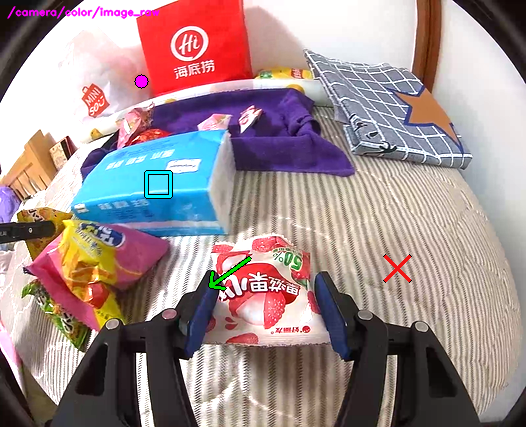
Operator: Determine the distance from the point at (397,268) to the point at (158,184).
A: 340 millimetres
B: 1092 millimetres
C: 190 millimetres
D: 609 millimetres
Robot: C
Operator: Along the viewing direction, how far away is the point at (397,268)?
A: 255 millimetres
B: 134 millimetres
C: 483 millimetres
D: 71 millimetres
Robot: B
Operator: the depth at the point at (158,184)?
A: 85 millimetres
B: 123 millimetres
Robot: B
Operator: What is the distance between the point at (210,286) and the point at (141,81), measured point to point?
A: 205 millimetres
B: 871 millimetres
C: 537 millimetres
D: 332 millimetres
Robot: C
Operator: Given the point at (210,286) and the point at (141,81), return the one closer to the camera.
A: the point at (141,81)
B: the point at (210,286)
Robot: B
